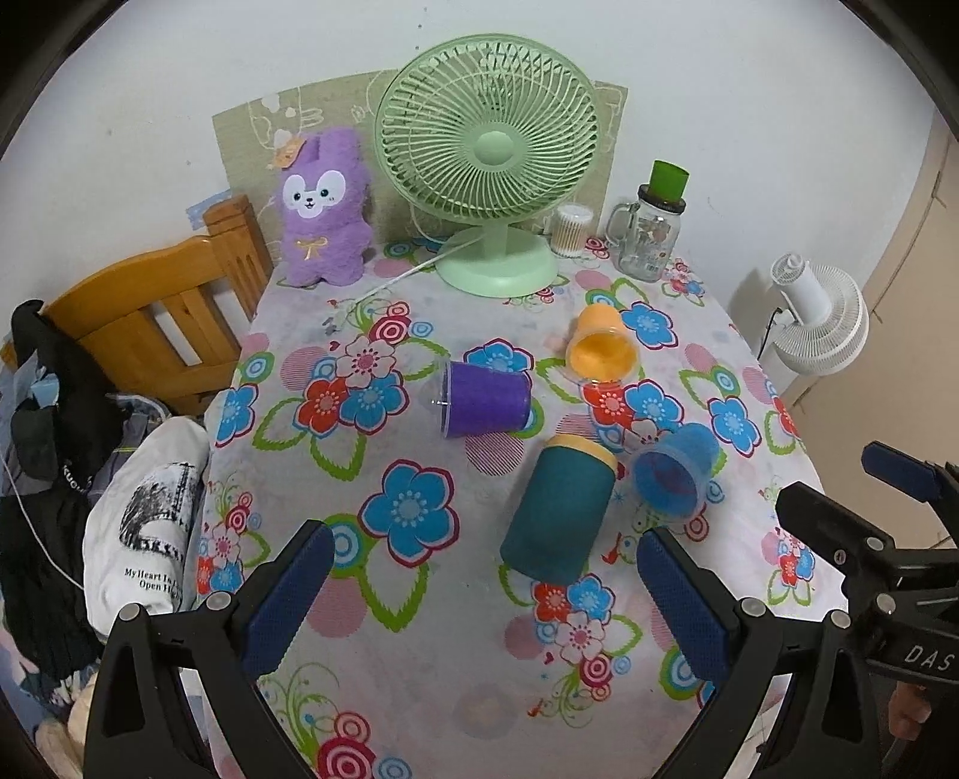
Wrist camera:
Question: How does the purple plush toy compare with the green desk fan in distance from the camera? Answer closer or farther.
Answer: Farther.

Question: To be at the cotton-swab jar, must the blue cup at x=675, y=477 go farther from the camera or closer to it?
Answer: Farther.

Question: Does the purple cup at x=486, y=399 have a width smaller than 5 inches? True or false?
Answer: True.

